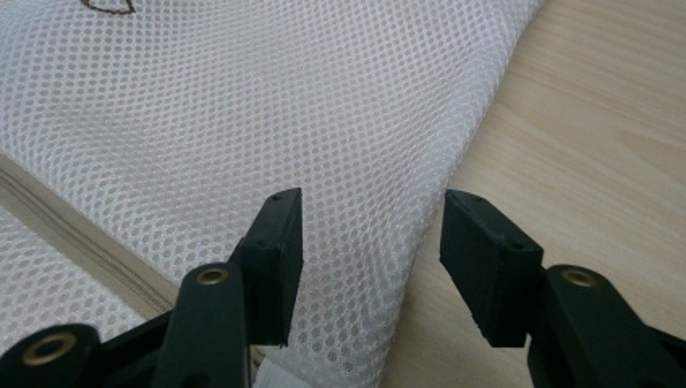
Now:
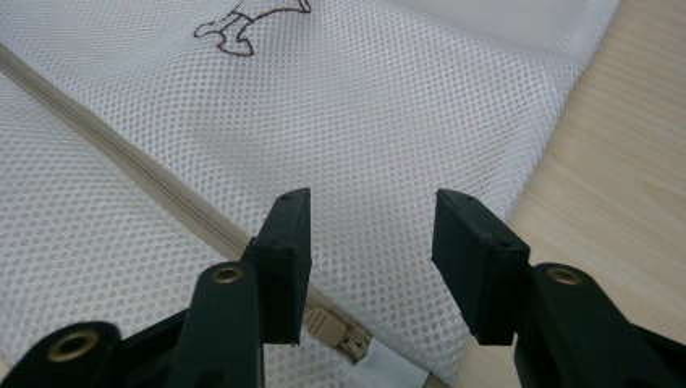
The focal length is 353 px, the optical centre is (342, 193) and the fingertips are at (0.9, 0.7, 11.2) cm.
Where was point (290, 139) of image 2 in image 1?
[188, 117]
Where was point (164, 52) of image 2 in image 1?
[16, 15]
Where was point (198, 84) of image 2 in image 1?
[55, 50]
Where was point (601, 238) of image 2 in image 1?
[569, 203]
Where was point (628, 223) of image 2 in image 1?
[602, 182]
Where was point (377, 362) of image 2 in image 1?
out of view
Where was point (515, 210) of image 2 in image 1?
[457, 176]
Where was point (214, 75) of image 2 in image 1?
[78, 38]
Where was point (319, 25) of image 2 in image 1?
out of view
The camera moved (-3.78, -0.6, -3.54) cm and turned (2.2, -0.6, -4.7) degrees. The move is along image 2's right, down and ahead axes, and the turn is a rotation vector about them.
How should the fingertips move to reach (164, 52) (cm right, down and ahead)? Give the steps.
In image 1: (16, 15)
Lens distortion: small
Without the rotation = (16, 15) rotated by (-2.2, 0.6, 4.7) degrees = (44, 8)
Shift in x = 44 - 164 = -120 px
Pixels from centre = 44 - 342 = -298 px
Depth = (focal length × move right - pixels from centre × move ahead) / shift = (353 × (-3.78) - (-298) × (-3.54)) / (-120) = (-1334.34 - 1054.92) / (-120) = -2389.26 / (-120) = 19.9 cm
Right of the camera = (x - centre x) × depth / focal length = (164 - 342) × 19.9 / 353 = -10.0 cm
Down from the camera = (y - centre y) × depth / focal length = (52 - 193) × 19.9 / 353 = -7.9 cm
From the fingertips = (right, down, depth) - fingertips = (-10.0, -7.9, 19.9) - (0.9, 0.7, 11.2) = (-10.9, -8.6, 8.7) cm
Between the fingers? no
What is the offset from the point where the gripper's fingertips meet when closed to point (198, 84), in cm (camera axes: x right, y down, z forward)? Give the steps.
In image 1: (55, 50)
Lens distortion: small
Without the rotation = (55, 50) rotated by (-2.2, 0.6, 4.7) degrees = (77, 44)
Shift in x = 77 - 198 = -121 px
Pixels from centre = 77 - 342 = -265 px
Depth = (focal length × move right - pixels from centre × move ahead) / shift = (353 × (-3.78) - (-265) × (-3.54)) / (-121) = (-1334.34 - 938.1) / (-121) = -2272.44 / (-121) = 18.8 cm
Right of the camera = (x - centre x) × depth / focal length = (198 - 342) × 18.8 / 353 = -7.7 cm
Down from the camera = (y - centre y) × depth / focal length = (84 - 193) × 18.8 / 353 = -5.8 cm
From the fingertips = (right, down, depth) - fingertips = (-7.7, -5.8, 18.8) - (0.9, 0.7, 11.2) = (-8.6, -6.5, 7.6) cm
Between the fingers? no
